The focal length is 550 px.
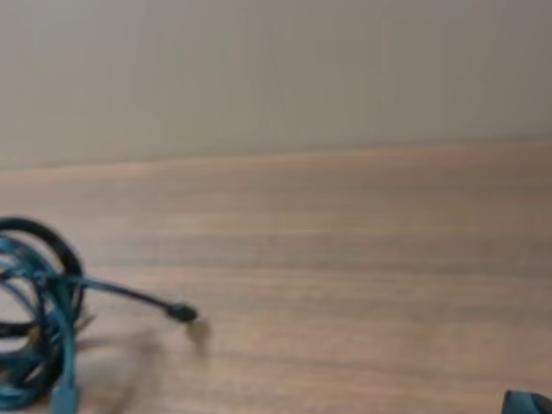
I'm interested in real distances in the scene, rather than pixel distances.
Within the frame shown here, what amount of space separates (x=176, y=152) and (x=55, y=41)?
0.193 metres

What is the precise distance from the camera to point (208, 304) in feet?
1.350

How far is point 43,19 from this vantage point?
2.075 feet

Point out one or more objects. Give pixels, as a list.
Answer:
- cables (9, 316)

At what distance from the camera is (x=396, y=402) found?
0.306 metres

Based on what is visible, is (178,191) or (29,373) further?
(178,191)

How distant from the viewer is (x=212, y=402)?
0.326 meters

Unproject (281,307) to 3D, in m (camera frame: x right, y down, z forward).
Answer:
(0.004, 0.072, 0.396)

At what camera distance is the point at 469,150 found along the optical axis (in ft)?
1.858

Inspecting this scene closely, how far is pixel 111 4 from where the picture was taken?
605 millimetres

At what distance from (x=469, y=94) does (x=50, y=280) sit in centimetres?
43.7

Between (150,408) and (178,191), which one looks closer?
(150,408)

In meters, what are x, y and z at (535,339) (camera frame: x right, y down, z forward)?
(0.153, 0.078, 0.331)

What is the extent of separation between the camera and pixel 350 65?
580 millimetres

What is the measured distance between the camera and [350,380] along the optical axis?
32.5cm

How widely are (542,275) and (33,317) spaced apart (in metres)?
0.358

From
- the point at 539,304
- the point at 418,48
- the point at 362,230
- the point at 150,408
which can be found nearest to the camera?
the point at 150,408
